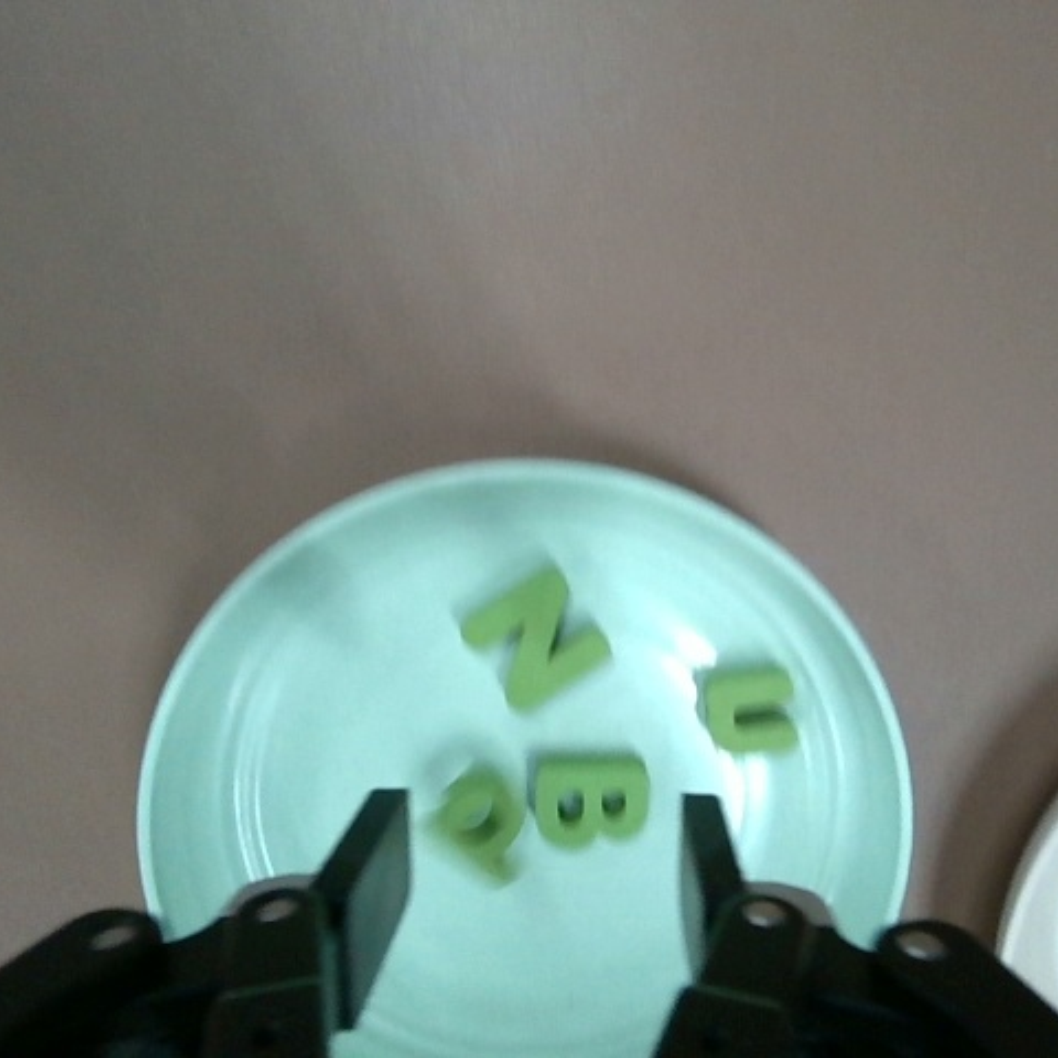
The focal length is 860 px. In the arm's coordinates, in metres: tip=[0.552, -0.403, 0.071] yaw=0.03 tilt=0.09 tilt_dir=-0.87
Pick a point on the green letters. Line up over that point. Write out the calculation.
Green letters: pixel (549, 640)
Where the gripper would land: (545, 729)
Offset right in the image ≈ 0.002 m
Offset up in the image ≈ 0.026 m
Image right, in the arm's axes = (cos(yaw), sin(yaw)) = (cos(0.03), sin(0.03)) = (1.000, 0.030)
Image up, in the arm's axes = (-sin(yaw), cos(yaw)) = (-0.030, 1.000)
Move = offset right * image right + offset up * image up = 0.002 * (1.000, 0.030) + 0.026 * (-0.030, 1.000) = (0.001, 0.026) m
Target = tip + move = (0.552, -0.403) + (0.001, 0.026) = (0.553, -0.377) m
Length of the move = sqrt(0.001^2 + 0.026^2) = 0.026 m
Lined up before the move (within 0.02 m)? 0.026 >= 0.02, so no
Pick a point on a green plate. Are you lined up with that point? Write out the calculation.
Green plate: pixel (285, 664)
Where the gripper would land: (545, 729)
Offset right in the image ≈ -0.065 m
Offset up in the image ≈ 0.022 m
Image right, in the arm's axes = (cos(yaw), sin(yaw)) = (cos(0.03), sin(0.03)) = (1.000, 0.030)
Image up, in the arm's axes = (-sin(yaw), cos(yaw)) = (-0.030, 1.000)
Move = offset right * image right + offset up * image up = -0.065 * (1.000, 0.030) + 0.022 * (-0.030, 1.000) = (-0.066, 0.020) m
Target = tip + move = (0.552, -0.403) + (-0.066, 0.020) = (0.486, -0.383) m
Length of the move = sqrt((-0.066)^2 + 0.020^2) = 0.069 m
Lined up (within 0.02 m)? 0.069 >= 0.02, so no
